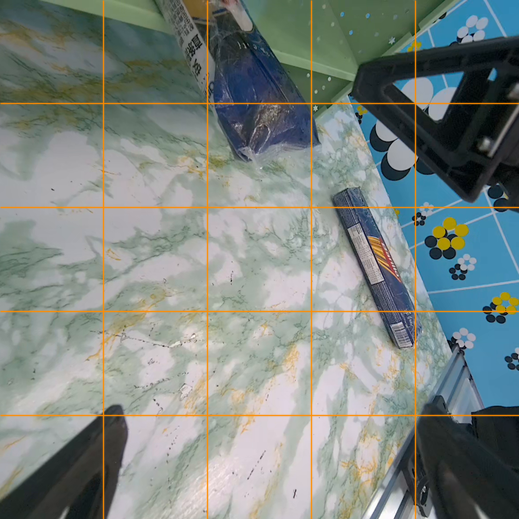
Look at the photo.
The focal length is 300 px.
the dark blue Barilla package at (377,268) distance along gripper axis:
14.6 inches
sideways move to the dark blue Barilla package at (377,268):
7.3 inches to the right
